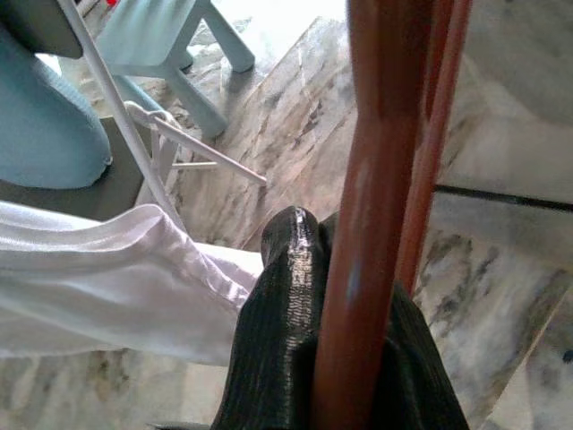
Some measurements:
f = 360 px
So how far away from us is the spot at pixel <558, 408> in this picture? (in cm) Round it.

61 centimeters

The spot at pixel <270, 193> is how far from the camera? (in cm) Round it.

95 centimeters

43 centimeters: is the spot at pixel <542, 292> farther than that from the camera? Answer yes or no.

Yes

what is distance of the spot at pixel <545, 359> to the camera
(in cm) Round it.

64 centimeters

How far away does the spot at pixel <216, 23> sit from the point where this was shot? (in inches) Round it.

39 inches

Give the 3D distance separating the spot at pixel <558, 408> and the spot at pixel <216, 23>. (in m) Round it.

1.14 meters

